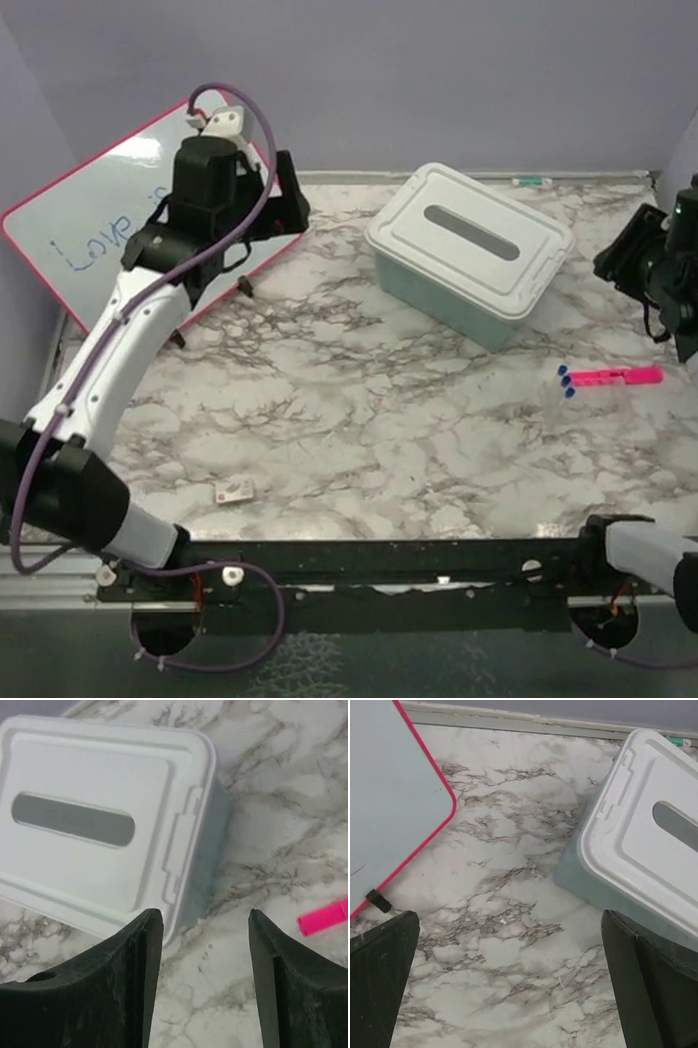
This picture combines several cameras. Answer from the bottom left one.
Question: Tell me how far it is between point (66, 745) and the white slotted lid at pixel (92, 820). Reply in plain English.
Answer: My estimate is 0.094 meters.

Question: What's the distance to the white slotted lid at pixel (92, 820) from the camera position? Reply in plain English.
Answer: Roughly 0.332 meters.

Question: Between point (154, 793) and point (66, 745), which is nearer the lens? Reply in plain English.
Answer: Point (154, 793), by the look of it.

Question: depth from camera for point (190, 793)
Reply in plain English.
Answer: The depth is 0.287 meters.

